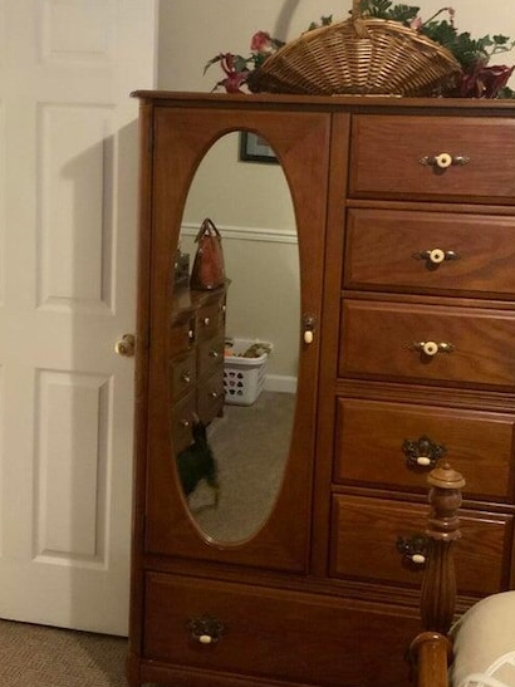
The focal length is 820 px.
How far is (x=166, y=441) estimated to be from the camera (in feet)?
6.79

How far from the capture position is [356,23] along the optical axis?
173 cm

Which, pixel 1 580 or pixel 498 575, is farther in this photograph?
pixel 1 580

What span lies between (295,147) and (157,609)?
3.99ft

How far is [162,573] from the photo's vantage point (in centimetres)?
214

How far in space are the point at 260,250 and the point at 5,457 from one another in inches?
42.8

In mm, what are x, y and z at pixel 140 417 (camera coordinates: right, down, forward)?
(-292, 183, 2069)

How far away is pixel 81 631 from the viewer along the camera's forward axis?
2555 mm

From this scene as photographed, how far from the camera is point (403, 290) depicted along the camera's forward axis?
1.88m

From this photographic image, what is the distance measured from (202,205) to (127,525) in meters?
1.02

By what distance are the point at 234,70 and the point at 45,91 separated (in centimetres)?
63

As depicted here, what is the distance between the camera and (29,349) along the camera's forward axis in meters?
2.43

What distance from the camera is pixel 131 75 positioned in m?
2.22

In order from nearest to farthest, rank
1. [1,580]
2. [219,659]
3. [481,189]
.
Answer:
[481,189], [219,659], [1,580]

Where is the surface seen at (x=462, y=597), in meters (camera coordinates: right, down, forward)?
(0.48, 0.59, 1.97)

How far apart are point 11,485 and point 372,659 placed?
1173 millimetres

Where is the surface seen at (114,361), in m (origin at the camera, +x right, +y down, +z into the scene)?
(-0.41, 0.05, 2.39)

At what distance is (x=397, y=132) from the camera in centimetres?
180

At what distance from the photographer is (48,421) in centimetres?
247

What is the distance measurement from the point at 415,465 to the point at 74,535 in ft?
3.65

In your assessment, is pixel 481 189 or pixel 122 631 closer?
pixel 481 189

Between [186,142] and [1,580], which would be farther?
[1,580]

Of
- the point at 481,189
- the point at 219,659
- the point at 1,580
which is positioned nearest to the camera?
the point at 481,189
